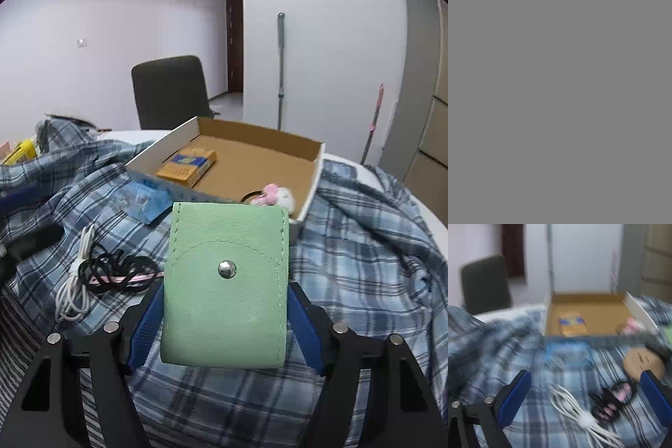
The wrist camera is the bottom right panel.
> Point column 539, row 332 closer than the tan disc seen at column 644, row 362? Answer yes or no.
No
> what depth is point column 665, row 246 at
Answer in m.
0.657 meters
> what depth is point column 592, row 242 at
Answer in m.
1.096 meters
